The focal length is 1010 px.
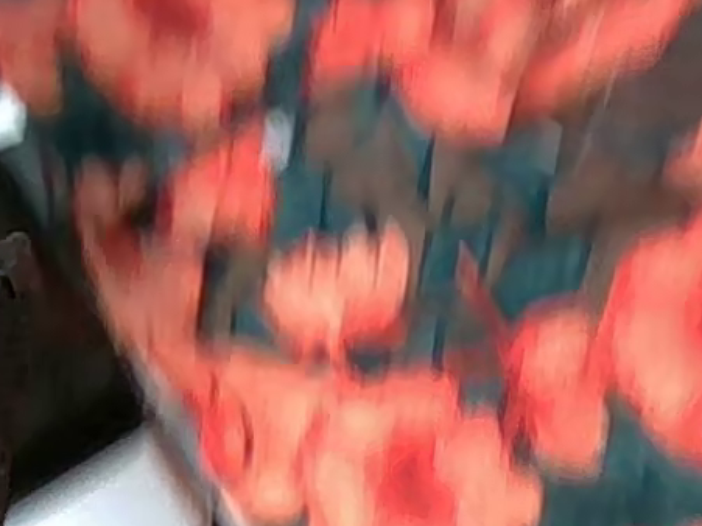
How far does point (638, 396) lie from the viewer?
0.400 metres

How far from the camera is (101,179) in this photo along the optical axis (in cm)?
47.3

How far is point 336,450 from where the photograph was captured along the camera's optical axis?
1.447ft

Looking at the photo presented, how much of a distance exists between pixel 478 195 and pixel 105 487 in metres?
0.214

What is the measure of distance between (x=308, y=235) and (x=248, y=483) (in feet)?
0.390

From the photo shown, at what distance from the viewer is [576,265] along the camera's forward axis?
1.322 ft

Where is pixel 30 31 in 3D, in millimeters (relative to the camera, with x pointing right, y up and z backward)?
(-148, 106, -465)

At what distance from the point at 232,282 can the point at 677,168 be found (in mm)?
194

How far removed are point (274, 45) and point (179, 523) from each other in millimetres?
218

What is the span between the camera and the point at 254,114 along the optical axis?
43.7 cm

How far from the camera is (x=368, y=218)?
16.74 inches

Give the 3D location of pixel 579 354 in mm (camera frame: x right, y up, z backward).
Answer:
(93, -37, -405)

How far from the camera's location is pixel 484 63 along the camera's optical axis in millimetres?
409

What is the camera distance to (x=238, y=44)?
439 mm

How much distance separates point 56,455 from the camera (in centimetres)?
46.0

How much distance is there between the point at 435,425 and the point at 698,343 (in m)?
0.112

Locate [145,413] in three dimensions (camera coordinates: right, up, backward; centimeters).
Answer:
(-9.6, -7.1, -46.7)

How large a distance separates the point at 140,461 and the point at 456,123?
0.208 metres
